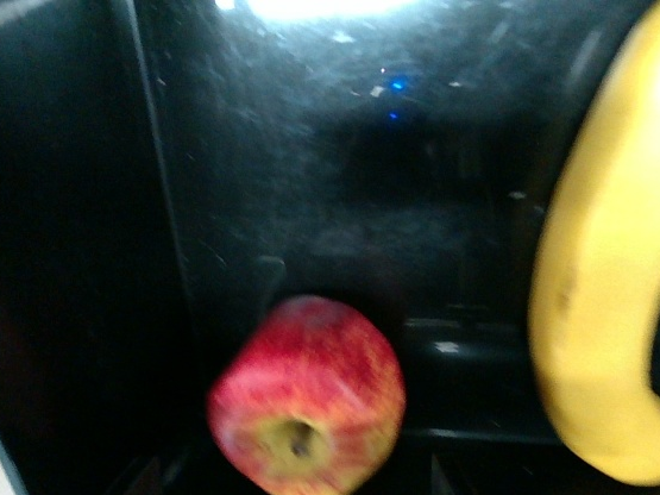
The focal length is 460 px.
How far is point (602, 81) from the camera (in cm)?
15.0
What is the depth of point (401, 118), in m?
0.16
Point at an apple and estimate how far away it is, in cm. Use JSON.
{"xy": [305, 411], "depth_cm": 14.9}
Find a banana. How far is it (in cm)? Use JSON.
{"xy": [624, 217], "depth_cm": 13.5}
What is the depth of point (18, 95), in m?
0.12
